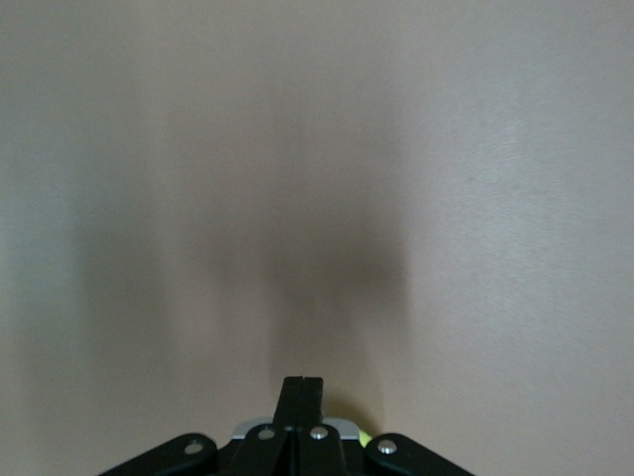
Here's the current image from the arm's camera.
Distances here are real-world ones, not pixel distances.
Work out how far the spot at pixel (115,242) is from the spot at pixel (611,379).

28.8cm

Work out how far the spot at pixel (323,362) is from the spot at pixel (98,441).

16.8cm

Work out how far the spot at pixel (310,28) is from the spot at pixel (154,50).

8.9cm

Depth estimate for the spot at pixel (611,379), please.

20.6cm

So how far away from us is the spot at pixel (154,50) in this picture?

23.4cm

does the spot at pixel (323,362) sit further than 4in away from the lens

yes

